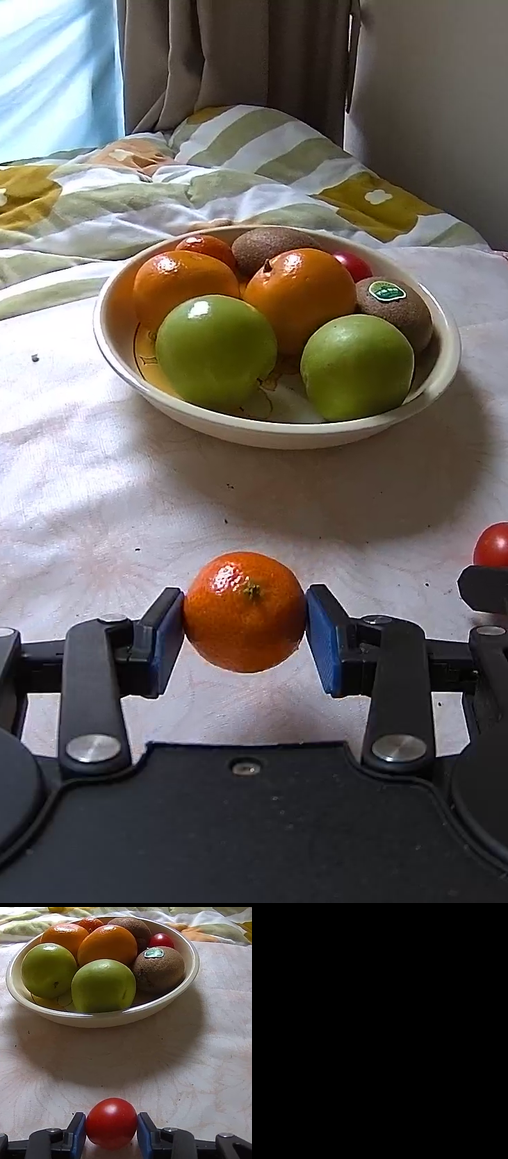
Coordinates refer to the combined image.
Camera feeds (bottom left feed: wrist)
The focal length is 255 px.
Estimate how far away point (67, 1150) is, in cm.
9.3
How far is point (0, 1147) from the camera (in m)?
0.079
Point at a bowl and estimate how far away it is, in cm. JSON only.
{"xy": [191, 950], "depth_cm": 24.0}
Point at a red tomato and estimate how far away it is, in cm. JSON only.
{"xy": [111, 1127], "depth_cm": 13.0}
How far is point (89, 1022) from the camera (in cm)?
20.2
